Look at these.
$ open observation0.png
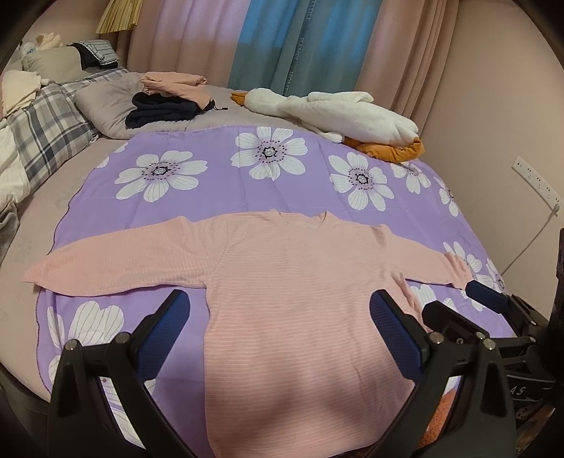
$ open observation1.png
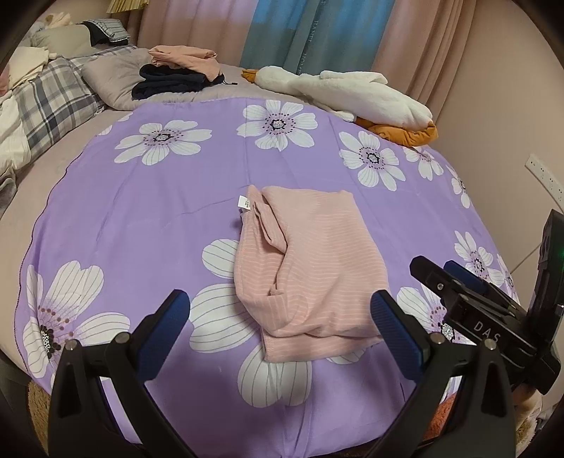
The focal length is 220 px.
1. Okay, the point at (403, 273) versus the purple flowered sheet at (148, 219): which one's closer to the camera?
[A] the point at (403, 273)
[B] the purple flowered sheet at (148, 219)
[B]
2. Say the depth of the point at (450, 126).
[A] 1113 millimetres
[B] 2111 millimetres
[A]
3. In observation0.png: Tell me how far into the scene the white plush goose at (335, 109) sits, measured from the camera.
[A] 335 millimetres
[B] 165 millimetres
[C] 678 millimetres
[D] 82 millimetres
[C]
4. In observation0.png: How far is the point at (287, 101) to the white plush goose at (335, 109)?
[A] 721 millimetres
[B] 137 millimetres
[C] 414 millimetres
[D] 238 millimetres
[D]
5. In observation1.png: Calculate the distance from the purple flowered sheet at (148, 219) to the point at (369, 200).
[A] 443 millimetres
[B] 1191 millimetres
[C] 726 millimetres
[A]
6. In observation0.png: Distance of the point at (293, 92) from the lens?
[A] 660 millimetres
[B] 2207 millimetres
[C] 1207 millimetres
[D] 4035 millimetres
[C]
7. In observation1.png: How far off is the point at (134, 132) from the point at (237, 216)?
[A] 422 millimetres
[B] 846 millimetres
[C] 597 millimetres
[A]
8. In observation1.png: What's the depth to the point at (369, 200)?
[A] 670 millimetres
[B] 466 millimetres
[B]
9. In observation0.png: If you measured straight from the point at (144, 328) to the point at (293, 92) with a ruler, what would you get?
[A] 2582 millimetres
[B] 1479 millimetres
[B]
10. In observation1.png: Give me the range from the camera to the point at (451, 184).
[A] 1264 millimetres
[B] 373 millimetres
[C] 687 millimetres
[C]
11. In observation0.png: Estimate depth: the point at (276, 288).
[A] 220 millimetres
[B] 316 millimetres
[B]
